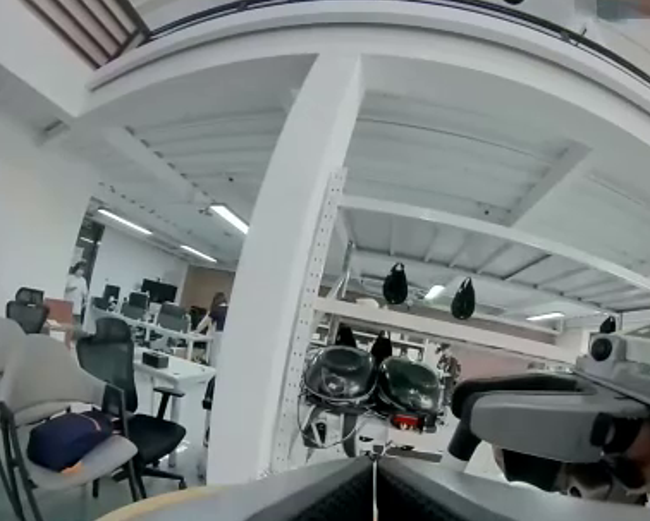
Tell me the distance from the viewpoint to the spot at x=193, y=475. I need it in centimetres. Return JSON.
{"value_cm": 158.6}
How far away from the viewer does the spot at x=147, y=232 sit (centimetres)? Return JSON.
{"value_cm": 475.1}
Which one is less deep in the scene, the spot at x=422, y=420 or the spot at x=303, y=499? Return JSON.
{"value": "spot at x=303, y=499"}
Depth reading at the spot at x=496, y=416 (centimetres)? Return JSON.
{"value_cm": 10.0}
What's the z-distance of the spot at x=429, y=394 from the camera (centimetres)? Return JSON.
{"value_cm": 87.5}
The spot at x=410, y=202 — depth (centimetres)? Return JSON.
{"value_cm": 280.6}
